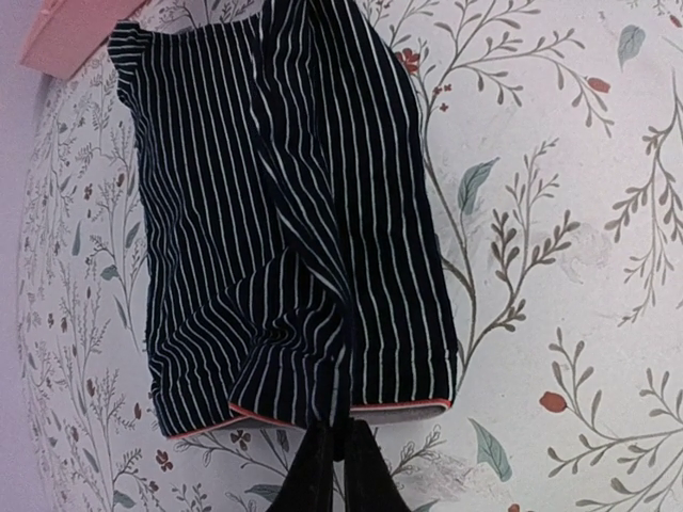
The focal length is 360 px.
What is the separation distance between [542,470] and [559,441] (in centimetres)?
1.4

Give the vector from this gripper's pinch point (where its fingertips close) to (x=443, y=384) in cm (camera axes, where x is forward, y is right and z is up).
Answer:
(3.3, 3.9, 0.2)

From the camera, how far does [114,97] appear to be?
28.0 cm

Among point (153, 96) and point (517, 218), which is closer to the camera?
point (517, 218)

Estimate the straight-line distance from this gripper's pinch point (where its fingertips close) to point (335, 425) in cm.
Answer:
0.5

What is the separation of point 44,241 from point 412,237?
0.40m

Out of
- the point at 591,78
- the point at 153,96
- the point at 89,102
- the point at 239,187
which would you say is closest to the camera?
the point at 591,78

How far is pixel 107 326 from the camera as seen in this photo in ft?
0.77

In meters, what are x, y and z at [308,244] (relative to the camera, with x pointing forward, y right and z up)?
(0.144, -0.012, 0.002)

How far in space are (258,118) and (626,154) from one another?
0.17 meters

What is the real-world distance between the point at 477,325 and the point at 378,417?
0.06m

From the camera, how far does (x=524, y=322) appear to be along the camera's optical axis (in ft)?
0.41

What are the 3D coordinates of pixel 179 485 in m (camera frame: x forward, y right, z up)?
(0.187, -0.103, -0.152)

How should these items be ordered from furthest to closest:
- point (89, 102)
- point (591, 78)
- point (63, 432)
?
point (89, 102)
point (63, 432)
point (591, 78)

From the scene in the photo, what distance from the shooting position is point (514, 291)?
127 mm

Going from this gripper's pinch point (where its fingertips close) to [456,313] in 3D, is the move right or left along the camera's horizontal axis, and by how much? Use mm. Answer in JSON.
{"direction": "right", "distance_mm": 45}

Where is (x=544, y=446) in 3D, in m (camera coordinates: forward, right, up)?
(0.112, 0.080, -0.076)

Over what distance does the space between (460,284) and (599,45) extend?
13.0 cm

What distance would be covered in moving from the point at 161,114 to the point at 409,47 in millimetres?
151

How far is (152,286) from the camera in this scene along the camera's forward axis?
0.651 feet

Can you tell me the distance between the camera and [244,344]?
15.9 centimetres

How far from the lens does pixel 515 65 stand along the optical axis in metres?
0.14

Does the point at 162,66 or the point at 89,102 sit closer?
the point at 162,66

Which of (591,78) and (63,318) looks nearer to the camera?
(591,78)

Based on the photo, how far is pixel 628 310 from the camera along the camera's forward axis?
106 mm

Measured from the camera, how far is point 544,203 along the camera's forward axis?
0.411 feet

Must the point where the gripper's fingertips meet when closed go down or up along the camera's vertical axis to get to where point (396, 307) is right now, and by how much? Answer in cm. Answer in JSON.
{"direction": "up", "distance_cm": 3.0}
